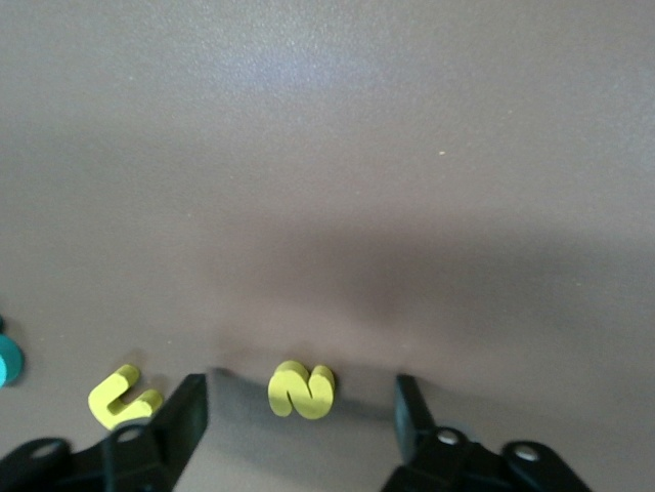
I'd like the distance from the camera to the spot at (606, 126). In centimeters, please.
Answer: Somewhere near 12.3 cm.
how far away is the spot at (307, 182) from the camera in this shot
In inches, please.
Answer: Somewhere near 5.4 in.
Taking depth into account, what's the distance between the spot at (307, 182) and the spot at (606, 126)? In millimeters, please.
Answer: I'd say 97 mm.
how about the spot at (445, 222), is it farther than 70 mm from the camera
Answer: yes
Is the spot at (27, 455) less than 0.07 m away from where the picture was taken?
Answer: no
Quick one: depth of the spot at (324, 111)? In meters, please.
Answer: It's about 0.132 m away.
